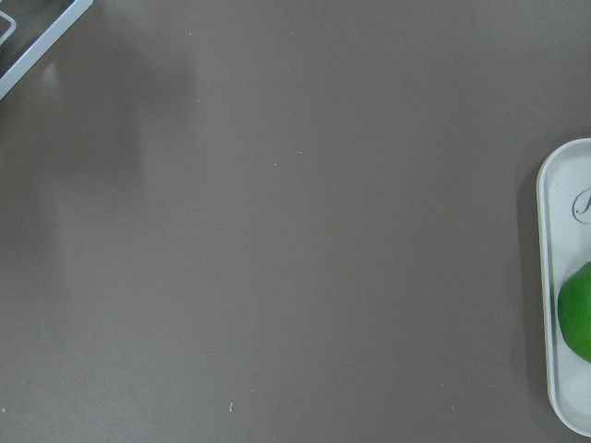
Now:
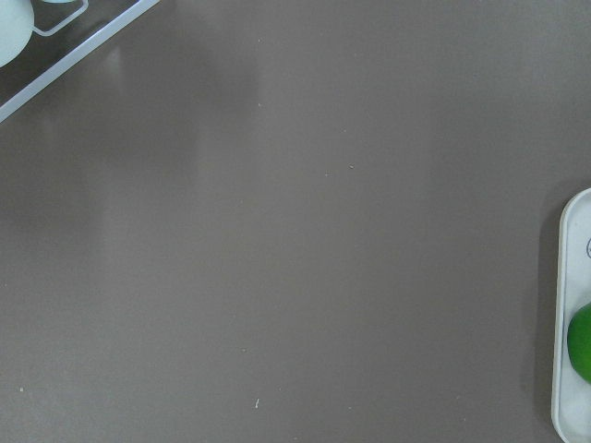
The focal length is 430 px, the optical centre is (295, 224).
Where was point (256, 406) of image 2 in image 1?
[231, 409]
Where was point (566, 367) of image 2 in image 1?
[560, 344]
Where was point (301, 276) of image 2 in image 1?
[262, 272]
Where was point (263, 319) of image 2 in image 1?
[228, 321]
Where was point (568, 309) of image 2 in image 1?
[555, 279]
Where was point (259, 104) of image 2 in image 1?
[199, 100]
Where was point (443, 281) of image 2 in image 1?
[413, 263]
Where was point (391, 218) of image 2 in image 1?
[350, 202]
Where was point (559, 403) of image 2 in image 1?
[554, 383]
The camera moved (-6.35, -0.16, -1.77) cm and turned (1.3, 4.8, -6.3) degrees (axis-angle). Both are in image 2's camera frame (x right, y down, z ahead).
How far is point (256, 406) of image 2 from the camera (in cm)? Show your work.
Match in image 1: (231, 409)
Lens distortion: small
Without the rotation = (231, 409) rotated by (-1.3, -4.8, 6.3) degrees = (172, 414)
Disparity in x = 172 − 256 = -84 px
Pixels from centre = 172 − 295 = -123 px
Depth = (focal length × move right − pixels from centre × move ahead) / disparity = (430 × (-6.35) − (-123) × (-1.77)) / (-84) = (-2730.5 − 217.71) / (-84) = -2948.21 / (-84) = 35.1 cm
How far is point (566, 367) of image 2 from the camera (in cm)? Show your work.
Match in image 1: (560, 344)
Lens distortion: small
Without the rotation = (560, 344) rotated by (-1.3, -4.8, 6.3) degrees = (500, 374)
Disparity in x = 500 − 566 = -66 px
Pixels from centre = 500 − 295 = 205 px
Depth = (focal length × move right − pixels from centre × move ahead) / disparity = (430 × (-6.35) − 205 × (-1.77)) / (-66) = (-2730.5 − (-362.85)) / (-66) = -2367.65 / (-66) = 35.9 cm
